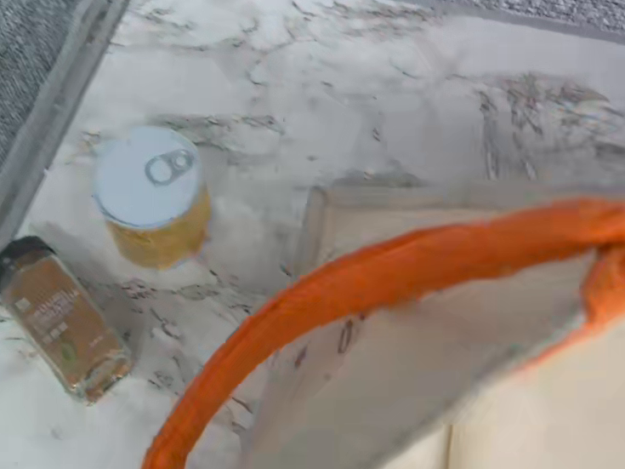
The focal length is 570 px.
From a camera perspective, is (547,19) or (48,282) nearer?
(48,282)

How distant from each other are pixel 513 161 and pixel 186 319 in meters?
0.280

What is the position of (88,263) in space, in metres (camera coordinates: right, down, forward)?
(-0.165, 0.020, 0.402)

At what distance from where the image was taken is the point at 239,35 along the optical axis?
0.510 metres

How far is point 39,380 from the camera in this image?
364 mm

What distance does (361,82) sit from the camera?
49.7cm

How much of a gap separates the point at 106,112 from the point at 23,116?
0.100m

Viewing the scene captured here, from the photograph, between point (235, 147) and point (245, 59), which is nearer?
point (235, 147)

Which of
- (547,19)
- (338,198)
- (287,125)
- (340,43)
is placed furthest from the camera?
(547,19)

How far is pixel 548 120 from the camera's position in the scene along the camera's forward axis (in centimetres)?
49.5

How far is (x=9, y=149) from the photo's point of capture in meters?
0.485

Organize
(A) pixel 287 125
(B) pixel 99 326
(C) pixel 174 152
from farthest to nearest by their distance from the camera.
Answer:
(A) pixel 287 125, (C) pixel 174 152, (B) pixel 99 326

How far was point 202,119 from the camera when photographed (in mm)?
465

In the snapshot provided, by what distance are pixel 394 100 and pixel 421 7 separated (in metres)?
0.116

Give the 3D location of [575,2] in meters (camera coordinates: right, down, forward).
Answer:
(0.236, -0.200, 0.548)

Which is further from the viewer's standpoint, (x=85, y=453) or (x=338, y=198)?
(x=338, y=198)

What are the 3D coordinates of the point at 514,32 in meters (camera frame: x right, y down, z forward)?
(0.179, -0.172, 0.536)

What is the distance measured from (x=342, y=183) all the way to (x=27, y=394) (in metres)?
0.266

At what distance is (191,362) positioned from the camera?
380 mm

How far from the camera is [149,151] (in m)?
0.378

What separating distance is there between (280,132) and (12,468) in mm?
296

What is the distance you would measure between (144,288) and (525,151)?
31.5 centimetres

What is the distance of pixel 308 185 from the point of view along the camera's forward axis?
447mm
